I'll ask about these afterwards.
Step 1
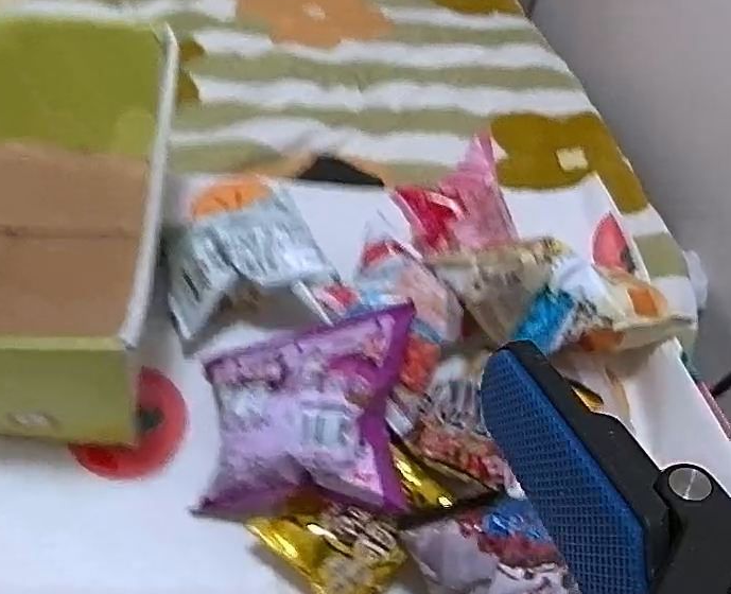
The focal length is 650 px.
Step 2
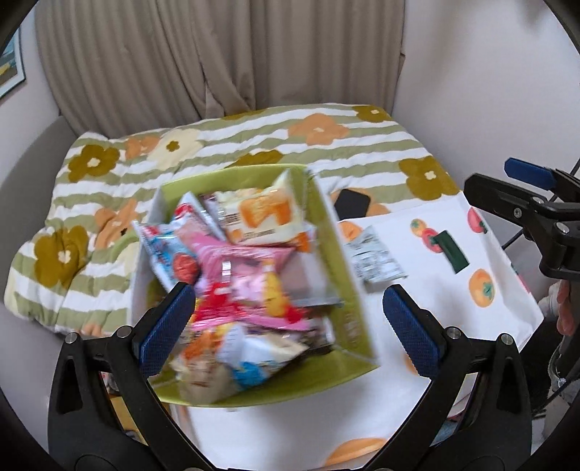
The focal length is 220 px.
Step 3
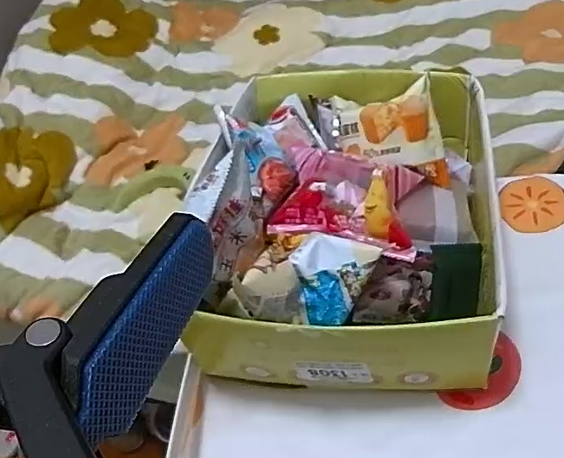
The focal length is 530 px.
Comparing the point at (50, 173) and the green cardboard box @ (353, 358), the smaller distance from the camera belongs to the green cardboard box @ (353, 358).
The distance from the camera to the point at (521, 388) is 41.7 cm.
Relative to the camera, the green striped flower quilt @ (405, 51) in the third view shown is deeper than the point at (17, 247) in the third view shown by 23.0 cm.
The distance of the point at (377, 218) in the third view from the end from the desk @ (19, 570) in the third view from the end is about 41.1 cm.
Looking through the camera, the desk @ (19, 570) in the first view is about 33.2 cm away.
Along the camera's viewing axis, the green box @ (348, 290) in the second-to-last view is 24.2 cm out.
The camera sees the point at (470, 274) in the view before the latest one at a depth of 35.1 cm.
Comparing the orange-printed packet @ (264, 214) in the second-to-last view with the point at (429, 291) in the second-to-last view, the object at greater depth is the point at (429, 291) in the second-to-last view.
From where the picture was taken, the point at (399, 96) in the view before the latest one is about 115.6 cm away.
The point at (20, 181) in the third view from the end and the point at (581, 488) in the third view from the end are 53.3 cm apart.
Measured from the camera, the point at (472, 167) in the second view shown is 76.4 cm away.
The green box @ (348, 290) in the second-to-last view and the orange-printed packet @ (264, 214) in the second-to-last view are 13.3 cm apart.
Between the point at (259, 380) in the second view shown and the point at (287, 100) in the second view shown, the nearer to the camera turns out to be the point at (259, 380) in the second view shown.
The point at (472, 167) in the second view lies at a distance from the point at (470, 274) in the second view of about 72.6 cm.
